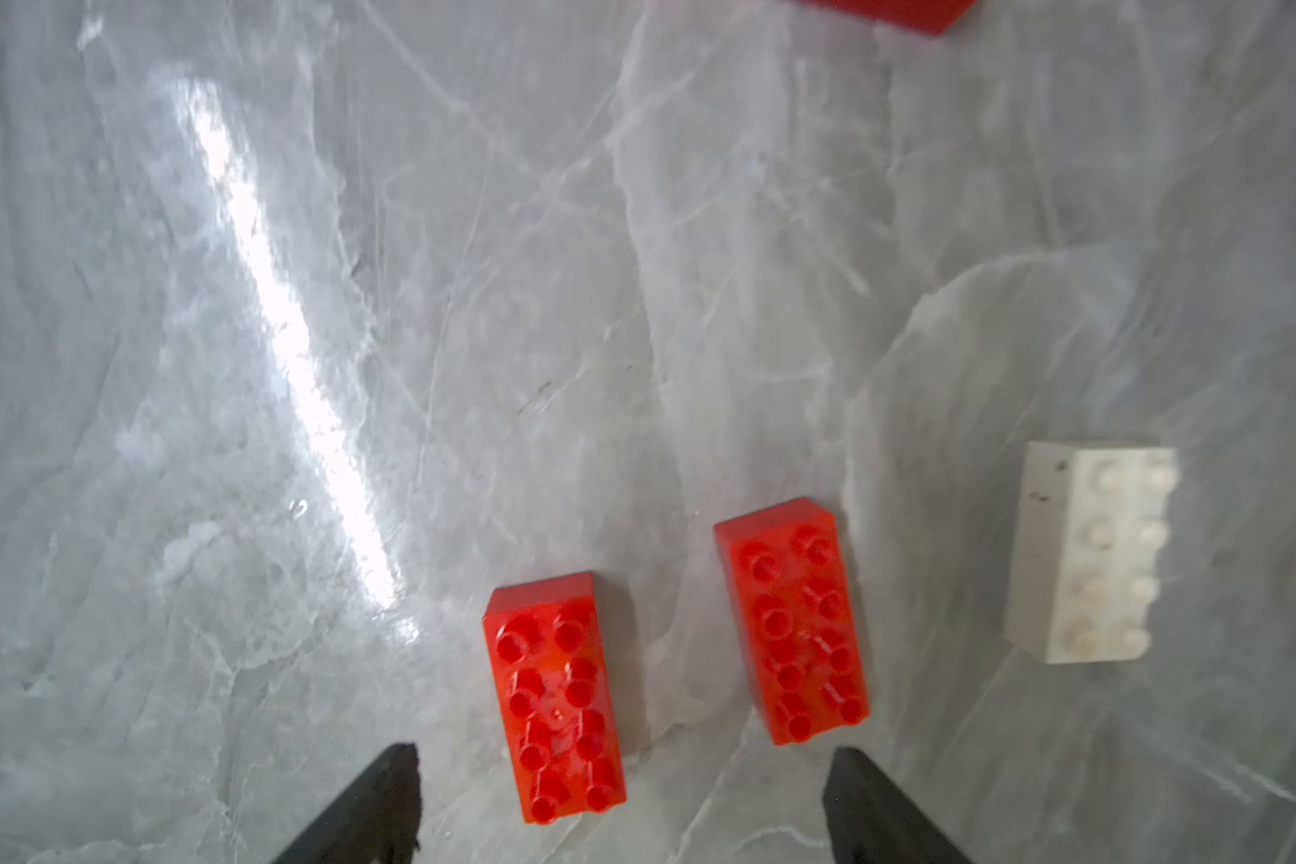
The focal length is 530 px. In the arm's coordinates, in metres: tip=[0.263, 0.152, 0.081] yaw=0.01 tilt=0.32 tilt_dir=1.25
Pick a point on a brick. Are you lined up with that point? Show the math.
Brick: pixel (778, 545)
Where the gripper would land: (606, 623)
Gap right in the picture ~ 0.050 m
Gap up in the picture ~ 0.021 m
Picture right, in the arm's axes = (cos(yaw), sin(yaw)) = (cos(0.01), sin(0.01)) = (1.000, 0.010)
Picture up, in the arm's axes = (-sin(yaw), cos(yaw)) = (-0.010, 1.000)
Move = gap right * picture right + gap up * picture up = 0.050 * (1.000, 0.010) + 0.021 * (-0.010, 1.000) = (0.050, 0.022) m
Target = tip + move = (0.263, 0.152) + (0.050, 0.022) = (0.313, 0.174) m
Distance to move = sqrt(0.050**2 + 0.022**2) = 0.055 m
Lined up (within 0.02 m)? 0.055 >= 0.02, so no
